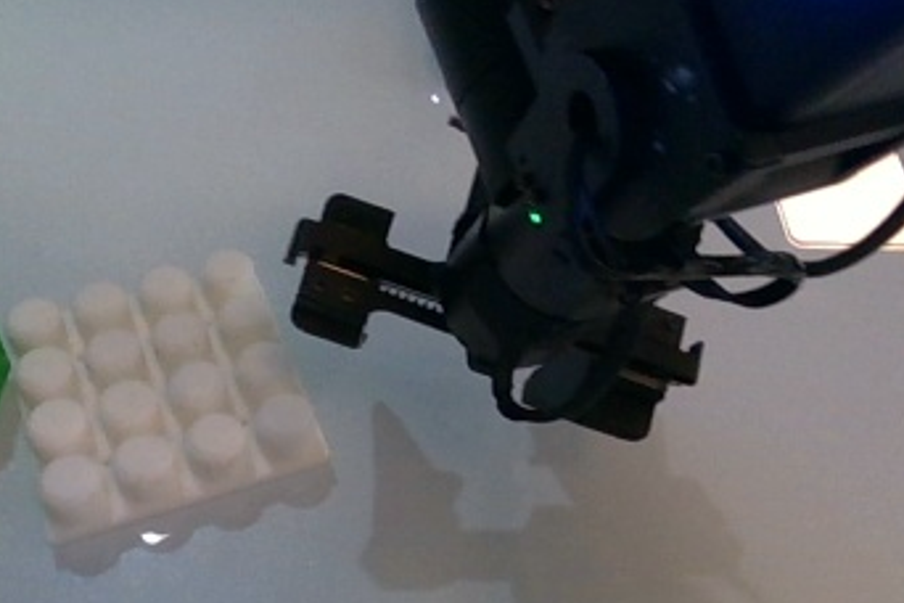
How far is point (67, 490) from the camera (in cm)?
45.5
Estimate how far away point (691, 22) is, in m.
0.21
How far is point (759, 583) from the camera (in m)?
0.46
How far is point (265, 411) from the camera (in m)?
0.48
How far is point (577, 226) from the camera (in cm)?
24.3
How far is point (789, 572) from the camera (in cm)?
47.2
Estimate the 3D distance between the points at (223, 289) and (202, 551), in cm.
14.1
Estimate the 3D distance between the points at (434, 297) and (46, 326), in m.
0.21
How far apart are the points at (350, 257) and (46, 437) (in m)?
0.17
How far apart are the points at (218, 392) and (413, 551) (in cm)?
12.0
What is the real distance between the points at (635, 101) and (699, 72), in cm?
1.9
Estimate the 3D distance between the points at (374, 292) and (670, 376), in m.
0.13
